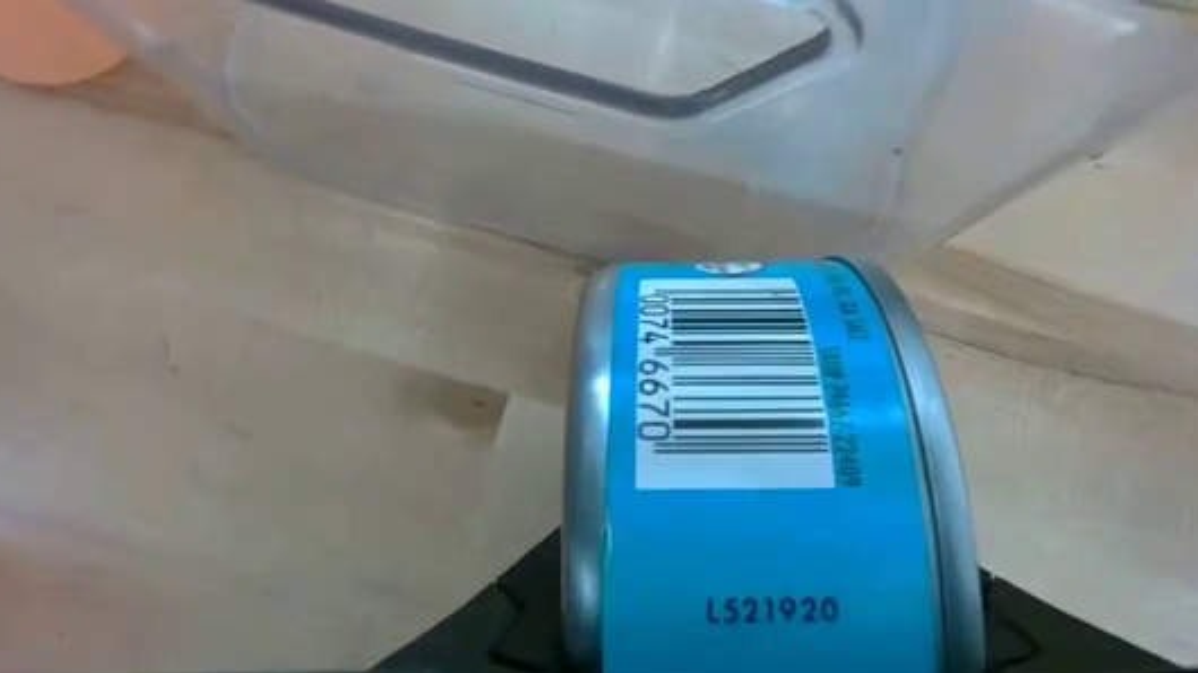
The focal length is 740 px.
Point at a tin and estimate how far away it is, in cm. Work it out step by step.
Position in the image: (771, 497)
Opposite edges: (563, 535), (970, 535)
Size in the image = 970 - 563 = 407 px
Physical size ≈ 3.4 cm
Depth = focal length * physical size / size in the image = 740 * 3.4 / 407 = 6.2 cm
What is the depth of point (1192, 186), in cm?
16.5
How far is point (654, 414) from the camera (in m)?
0.064
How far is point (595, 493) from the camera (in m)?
0.061
